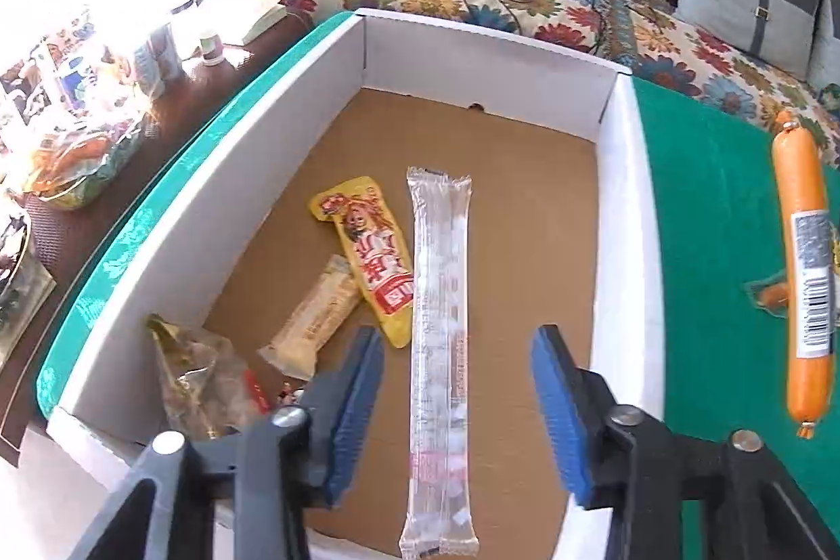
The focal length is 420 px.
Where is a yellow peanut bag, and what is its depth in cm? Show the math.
Pixel: (372, 239)
Endpoints: (353, 274), (405, 243)
Apparent span = sqrt((405 - 353)^2 + (274 - 243)^2) = 61 px
Actual span ≈ 4.8 cm
Distance = focal length * actual span / apparent span = 420 * 4.8 / 61 = 33.0 cm
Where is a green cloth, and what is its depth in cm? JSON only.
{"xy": [733, 386], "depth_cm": 29.6}
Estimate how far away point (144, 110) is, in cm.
46.6
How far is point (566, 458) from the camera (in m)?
0.075
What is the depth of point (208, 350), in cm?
21.3
